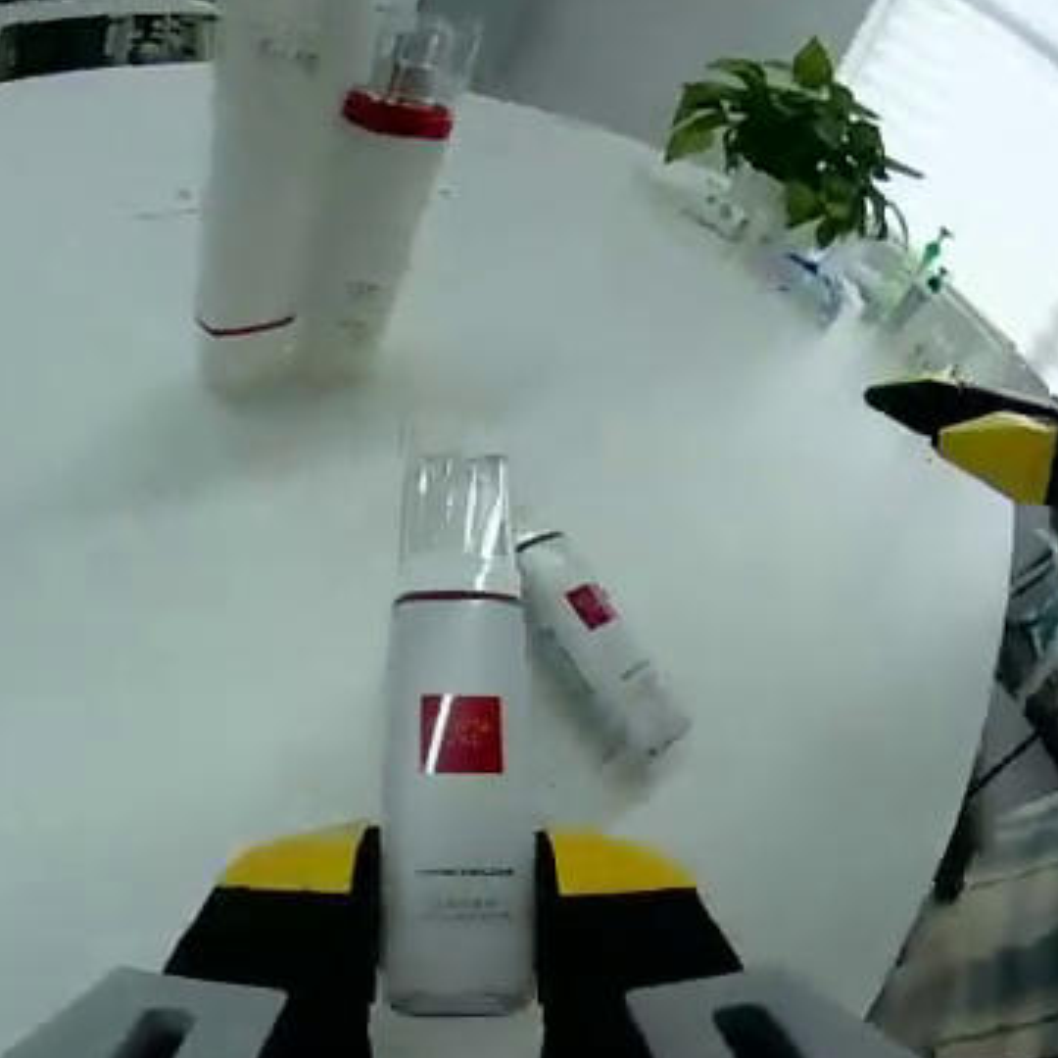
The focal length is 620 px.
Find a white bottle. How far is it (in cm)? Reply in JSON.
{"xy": [456, 800], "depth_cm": 10.0}
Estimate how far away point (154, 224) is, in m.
0.322
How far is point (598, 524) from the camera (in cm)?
26.9
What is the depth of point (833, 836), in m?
0.202
